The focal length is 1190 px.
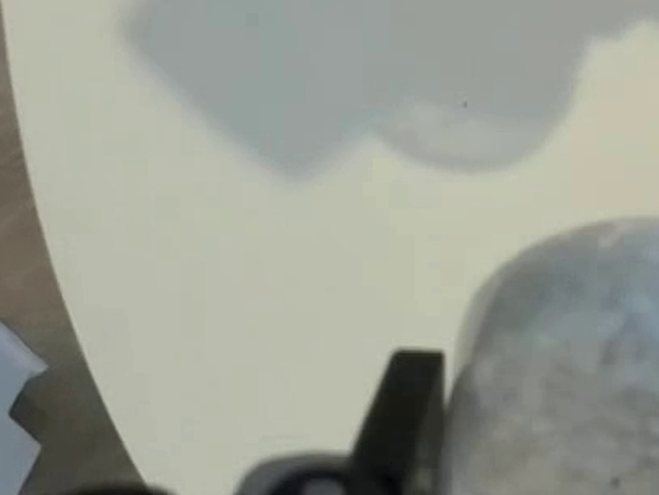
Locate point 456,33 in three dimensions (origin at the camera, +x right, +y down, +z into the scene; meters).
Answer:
(0.040, -0.067, 0.374)

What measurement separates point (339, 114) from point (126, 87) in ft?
0.243

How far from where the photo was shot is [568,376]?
0.467ft

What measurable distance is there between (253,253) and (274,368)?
0.059 m

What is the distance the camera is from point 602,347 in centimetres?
14.4

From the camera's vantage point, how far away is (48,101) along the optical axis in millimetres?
426

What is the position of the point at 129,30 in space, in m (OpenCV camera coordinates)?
(-0.065, -0.071, 0.400)

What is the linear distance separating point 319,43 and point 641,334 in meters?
0.258

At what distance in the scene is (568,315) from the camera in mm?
149

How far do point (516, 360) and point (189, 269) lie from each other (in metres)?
0.321

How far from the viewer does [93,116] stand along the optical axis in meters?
0.424

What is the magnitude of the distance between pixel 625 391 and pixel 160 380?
379 millimetres

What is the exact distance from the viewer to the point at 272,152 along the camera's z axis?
417mm

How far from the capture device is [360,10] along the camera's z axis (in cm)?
37.6

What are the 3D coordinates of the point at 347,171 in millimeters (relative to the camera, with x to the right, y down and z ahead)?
(7, -26, 415)

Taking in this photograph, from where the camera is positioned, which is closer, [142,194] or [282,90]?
[282,90]

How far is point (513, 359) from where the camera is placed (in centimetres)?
14.9

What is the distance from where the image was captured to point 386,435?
13.6 cm

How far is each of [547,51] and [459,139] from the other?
0.044m
